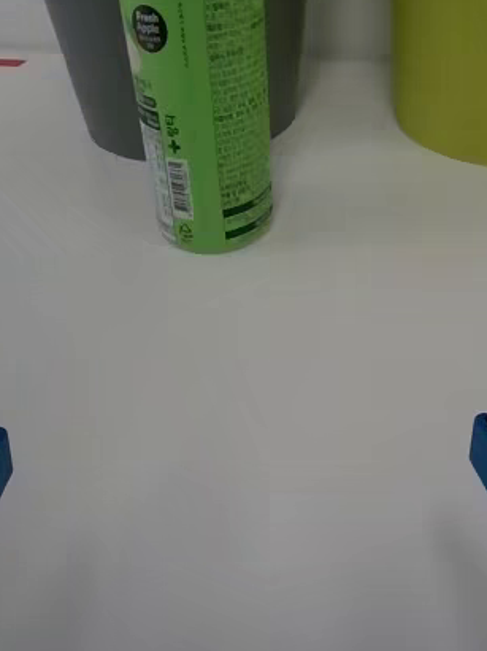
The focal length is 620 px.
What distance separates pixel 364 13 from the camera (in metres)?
0.492

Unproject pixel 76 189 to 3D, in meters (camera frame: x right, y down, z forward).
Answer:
(-0.104, -0.085, 0.383)

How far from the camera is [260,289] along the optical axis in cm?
30.0

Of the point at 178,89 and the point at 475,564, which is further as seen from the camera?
the point at 178,89

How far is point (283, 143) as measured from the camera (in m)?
0.411

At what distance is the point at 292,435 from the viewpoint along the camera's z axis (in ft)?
0.775

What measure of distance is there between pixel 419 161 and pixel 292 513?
254 mm

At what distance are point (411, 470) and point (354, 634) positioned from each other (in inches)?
2.32

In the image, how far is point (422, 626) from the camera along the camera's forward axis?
0.185 meters

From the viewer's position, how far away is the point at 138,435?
0.790ft

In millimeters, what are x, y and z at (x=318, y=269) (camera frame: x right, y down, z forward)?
(37, -28, 308)

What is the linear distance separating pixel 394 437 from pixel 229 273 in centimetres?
11.9

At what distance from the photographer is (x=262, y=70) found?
274 millimetres

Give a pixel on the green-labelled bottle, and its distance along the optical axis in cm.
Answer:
(195, 51), 24.8 cm

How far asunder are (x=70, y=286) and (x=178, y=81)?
116mm

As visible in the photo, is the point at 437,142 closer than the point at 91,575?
No

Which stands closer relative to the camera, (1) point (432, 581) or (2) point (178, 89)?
(1) point (432, 581)

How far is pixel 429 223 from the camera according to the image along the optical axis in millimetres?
331
